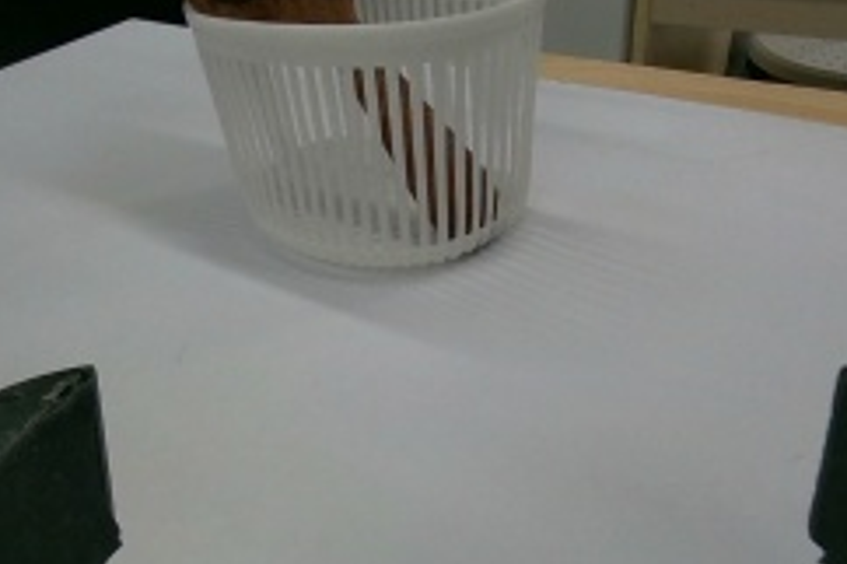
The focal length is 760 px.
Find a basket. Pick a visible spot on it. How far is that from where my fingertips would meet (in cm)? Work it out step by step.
Where the fingertips would meet: at (450, 390), depth ≈ 11.2 cm
Basket: at (372, 110), depth ≈ 25.2 cm
Forward = object depth − fingertip depth = 25.2 − 11.2 = 14.0 cm
Right of the fingertips ≈ -1.5 cm
Down from the fingertips ≈ -8.5 cm
Straight-line distance = √(forward² + right² + down²) = √(14.0² + (-1.5)² + (-8.5)²) = 16.4 cm
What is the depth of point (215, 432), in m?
0.241
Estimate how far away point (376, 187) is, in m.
0.273
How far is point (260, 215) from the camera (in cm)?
31.6
